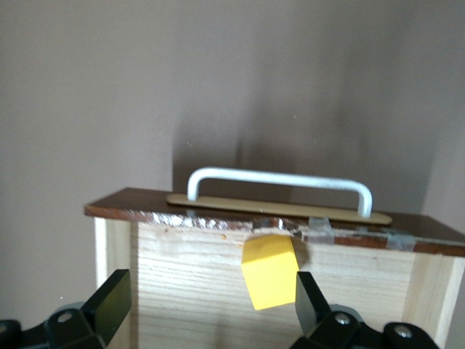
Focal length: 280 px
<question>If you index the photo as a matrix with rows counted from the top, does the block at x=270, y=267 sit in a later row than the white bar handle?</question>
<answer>yes</answer>
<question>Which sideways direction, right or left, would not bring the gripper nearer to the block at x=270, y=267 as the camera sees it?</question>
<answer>left</answer>
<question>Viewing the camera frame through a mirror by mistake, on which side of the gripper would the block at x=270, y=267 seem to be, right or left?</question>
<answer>left</answer>
